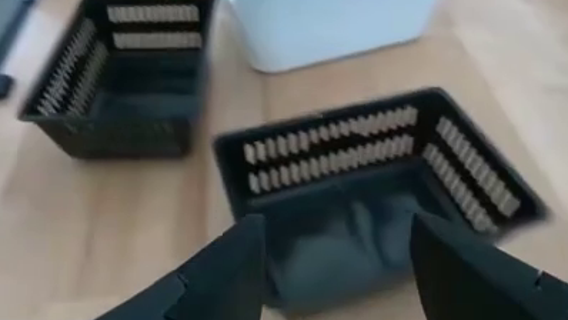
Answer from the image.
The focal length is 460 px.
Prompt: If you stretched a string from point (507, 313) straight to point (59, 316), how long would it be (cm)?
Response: 25.1 cm or so.

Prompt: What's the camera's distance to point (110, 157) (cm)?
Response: It's roughly 32.9 cm from the lens.

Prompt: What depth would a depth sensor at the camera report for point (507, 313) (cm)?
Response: Maybe 6.7 cm.

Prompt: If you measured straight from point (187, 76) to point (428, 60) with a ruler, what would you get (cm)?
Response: It comes to 21.1 cm.

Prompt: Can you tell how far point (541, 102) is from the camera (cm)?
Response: Maybe 36.9 cm.

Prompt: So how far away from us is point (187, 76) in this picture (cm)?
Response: It's about 39.3 cm away.

